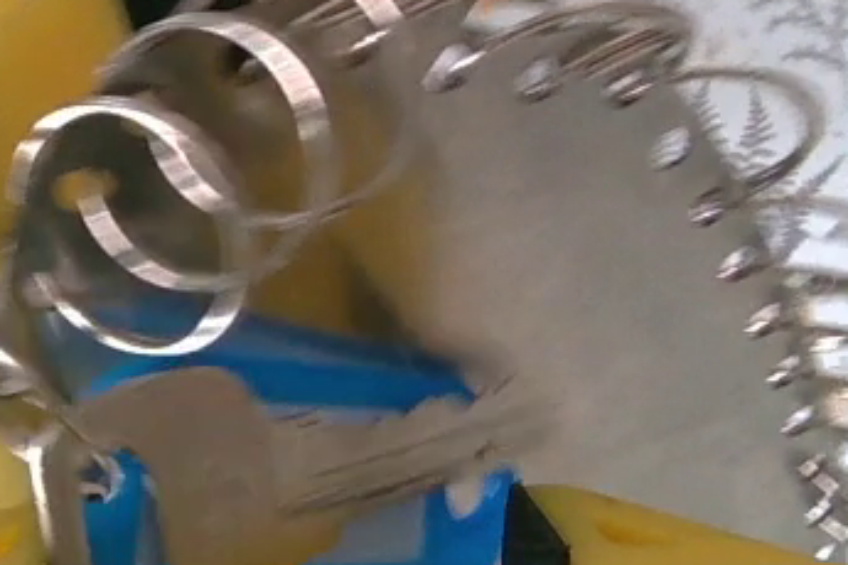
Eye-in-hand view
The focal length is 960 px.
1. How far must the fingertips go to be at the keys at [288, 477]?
8 millimeters
